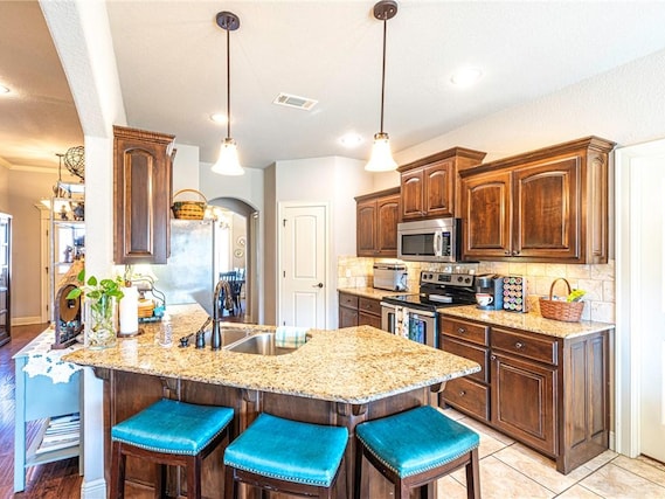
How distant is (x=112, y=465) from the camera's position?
1499mm

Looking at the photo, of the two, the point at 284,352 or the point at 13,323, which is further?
the point at 13,323

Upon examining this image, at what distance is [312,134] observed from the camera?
13.3 ft

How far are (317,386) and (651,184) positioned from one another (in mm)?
2712

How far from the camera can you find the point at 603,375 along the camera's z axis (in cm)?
264

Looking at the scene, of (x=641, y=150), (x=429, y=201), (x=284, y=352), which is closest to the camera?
(x=284, y=352)

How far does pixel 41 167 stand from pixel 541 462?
814cm

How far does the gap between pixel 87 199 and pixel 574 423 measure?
342cm

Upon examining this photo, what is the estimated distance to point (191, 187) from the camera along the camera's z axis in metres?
4.49

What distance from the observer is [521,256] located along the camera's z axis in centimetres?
291

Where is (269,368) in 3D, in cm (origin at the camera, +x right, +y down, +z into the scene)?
(-29, 53, 155)

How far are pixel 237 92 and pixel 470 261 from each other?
105 inches

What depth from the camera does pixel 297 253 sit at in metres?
5.06

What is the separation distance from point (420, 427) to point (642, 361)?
6.96 ft

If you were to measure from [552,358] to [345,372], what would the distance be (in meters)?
1.64

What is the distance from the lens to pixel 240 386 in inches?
55.6

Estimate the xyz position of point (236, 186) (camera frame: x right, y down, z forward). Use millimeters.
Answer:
(-1502, -983, 5381)

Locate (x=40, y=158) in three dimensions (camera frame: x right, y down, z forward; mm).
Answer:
(-4743, -1477, 5458)

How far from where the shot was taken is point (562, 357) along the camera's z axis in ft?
7.65

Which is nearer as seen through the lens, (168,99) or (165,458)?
(165,458)

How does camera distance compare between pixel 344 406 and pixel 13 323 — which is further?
pixel 13 323

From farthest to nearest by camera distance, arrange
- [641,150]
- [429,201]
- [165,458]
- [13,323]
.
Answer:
[13,323]
[429,201]
[641,150]
[165,458]

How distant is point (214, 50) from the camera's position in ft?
7.61
